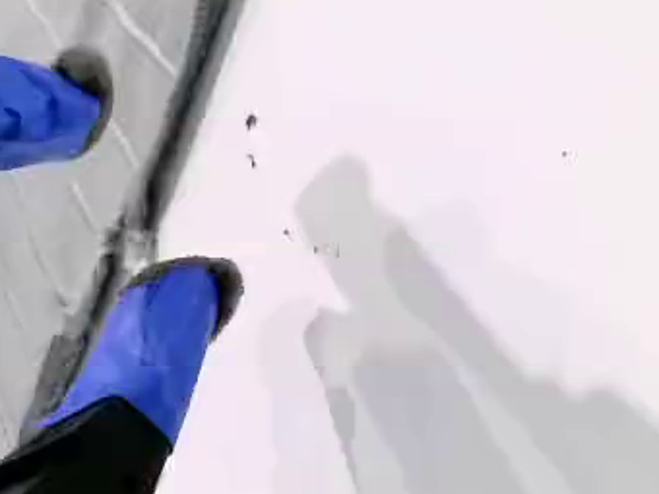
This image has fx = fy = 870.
If I'm looking through this camera, how far away is point [475, 43]? -> 127 mm
Along the camera's optical axis, how much farther is point [278, 427] than point [578, 163]? -> 38 mm
Work out how far point [357, 250] is from the camera's viewpoint. -> 142 mm
